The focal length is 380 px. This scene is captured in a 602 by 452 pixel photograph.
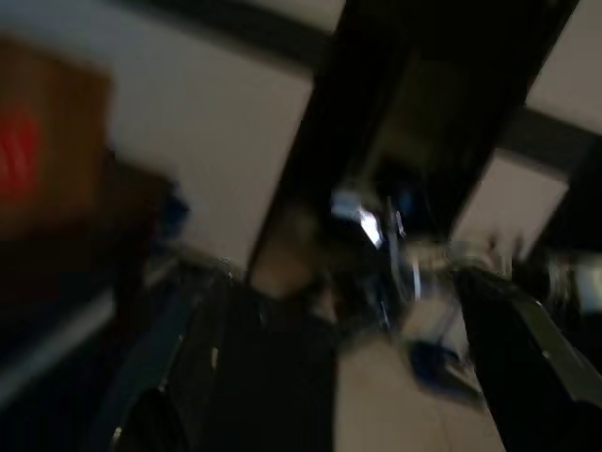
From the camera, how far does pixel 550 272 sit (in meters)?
0.40

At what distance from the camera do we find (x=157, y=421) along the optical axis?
0.220 ft

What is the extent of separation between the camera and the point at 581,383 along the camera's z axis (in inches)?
2.53

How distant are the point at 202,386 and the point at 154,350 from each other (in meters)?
0.02

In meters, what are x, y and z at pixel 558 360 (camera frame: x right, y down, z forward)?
(0.045, 0.024, 0.067)

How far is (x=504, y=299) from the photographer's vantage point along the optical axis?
8.4cm

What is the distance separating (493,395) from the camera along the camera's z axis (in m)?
0.09

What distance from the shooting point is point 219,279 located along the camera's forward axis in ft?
0.32

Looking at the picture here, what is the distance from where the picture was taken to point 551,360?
6.7cm

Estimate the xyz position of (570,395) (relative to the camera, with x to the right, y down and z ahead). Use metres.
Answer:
(0.044, 0.028, 0.062)

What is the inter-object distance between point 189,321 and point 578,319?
0.43 metres

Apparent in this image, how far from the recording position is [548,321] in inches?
3.00

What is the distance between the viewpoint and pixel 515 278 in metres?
0.42

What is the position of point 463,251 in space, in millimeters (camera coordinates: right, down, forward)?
(187, 32, 450)

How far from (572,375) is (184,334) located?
70mm
